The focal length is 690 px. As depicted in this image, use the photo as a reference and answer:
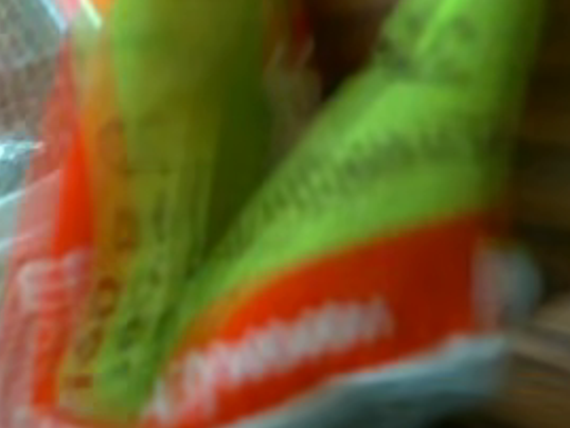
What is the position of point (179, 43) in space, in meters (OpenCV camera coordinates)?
(-0.012, -0.019, 0.076)

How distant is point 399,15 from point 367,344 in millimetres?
38

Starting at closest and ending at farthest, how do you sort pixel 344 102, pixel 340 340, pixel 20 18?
pixel 340 340 → pixel 344 102 → pixel 20 18

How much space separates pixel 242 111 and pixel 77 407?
0.123 feet

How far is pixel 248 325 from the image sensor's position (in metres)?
0.070

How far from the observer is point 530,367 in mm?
83

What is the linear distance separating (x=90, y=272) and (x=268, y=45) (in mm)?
34

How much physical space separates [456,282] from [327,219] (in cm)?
1.5

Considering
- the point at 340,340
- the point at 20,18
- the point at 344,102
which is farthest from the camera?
the point at 20,18

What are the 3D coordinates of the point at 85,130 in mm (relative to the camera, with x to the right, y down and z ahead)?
(-22, -9, 74)

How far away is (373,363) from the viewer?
7.0 cm

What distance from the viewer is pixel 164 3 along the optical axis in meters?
0.075

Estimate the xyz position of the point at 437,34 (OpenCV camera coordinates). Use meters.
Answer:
(0.015, -0.018, 0.069)

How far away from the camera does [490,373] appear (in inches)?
3.30

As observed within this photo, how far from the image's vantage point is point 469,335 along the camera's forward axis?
7.3cm

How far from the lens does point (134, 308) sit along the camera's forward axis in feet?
0.242

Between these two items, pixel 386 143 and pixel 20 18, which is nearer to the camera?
pixel 386 143

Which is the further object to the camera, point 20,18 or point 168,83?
point 20,18

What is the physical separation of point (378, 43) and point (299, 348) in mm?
38

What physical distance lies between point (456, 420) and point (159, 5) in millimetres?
65

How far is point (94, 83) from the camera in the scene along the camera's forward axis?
0.074 metres

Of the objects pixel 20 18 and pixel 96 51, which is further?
pixel 20 18

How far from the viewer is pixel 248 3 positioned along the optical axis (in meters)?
0.081
